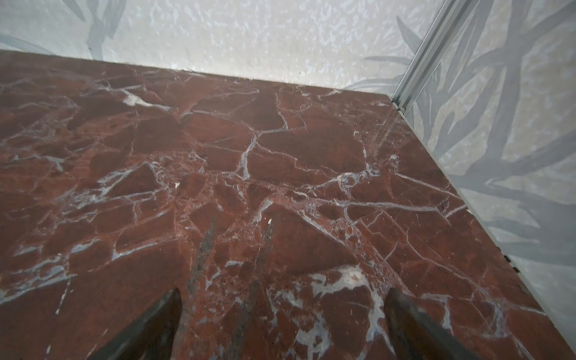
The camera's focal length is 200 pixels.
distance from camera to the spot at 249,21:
34.6 centimeters
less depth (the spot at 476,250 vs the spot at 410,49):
The spot at 476,250
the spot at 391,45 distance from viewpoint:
38.7 centimeters
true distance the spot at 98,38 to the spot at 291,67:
33.9 centimeters
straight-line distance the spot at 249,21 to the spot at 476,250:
43.7 centimeters
